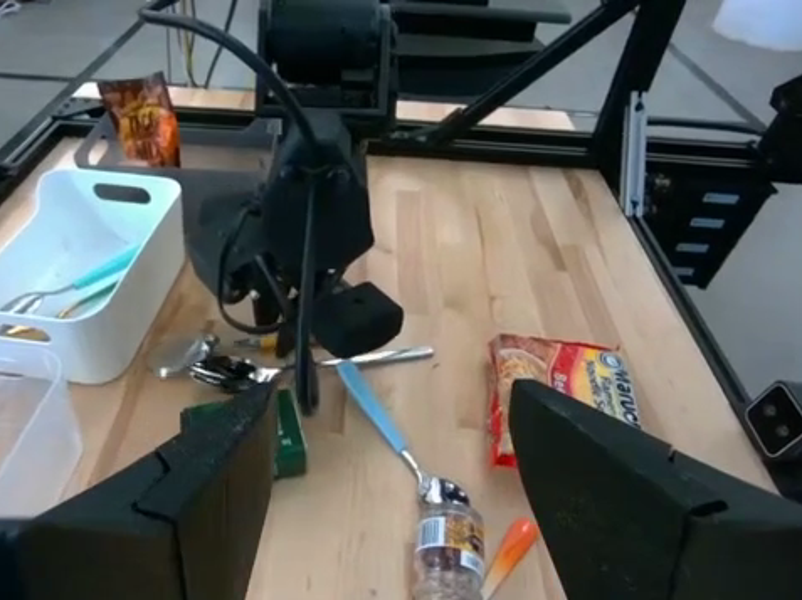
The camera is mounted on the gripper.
fingers to the blue-handled utensil at pixel [436, 488] how far
[cm]
Answer: 29.2 centimeters.
relative position of the green packet wrt fingertips in gripper coords
[cm]
Answer: Left: 4.8 centimeters, then down: 16.4 centimeters, then forward: 21.4 centimeters.
